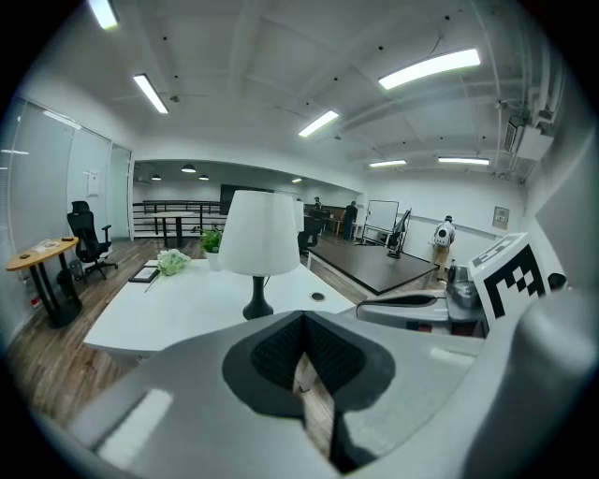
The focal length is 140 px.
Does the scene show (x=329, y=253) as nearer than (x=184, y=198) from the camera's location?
Yes

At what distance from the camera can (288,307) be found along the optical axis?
1.509 feet

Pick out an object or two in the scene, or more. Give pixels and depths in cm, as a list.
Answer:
- lamp (260, 239): 27.2 cm

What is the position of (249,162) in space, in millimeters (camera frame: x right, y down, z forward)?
(-1376, -2075, 3366)

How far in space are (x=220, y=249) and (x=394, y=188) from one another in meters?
5.844

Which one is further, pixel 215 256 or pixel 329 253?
pixel 329 253

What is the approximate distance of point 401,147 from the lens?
3.066 metres

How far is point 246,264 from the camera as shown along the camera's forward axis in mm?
268

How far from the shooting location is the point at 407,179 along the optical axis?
13.069 ft

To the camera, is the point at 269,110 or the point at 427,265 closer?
the point at 427,265

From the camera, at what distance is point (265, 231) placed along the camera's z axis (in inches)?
10.78

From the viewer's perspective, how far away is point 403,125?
2.207m

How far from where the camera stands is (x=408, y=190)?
157.81 inches

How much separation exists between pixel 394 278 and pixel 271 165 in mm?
3970

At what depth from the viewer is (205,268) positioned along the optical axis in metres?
0.625

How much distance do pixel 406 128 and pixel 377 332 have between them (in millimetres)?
4115

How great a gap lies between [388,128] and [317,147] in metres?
2.154

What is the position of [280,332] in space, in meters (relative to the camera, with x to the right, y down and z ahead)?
(-0.013, 0.057, 0.077)
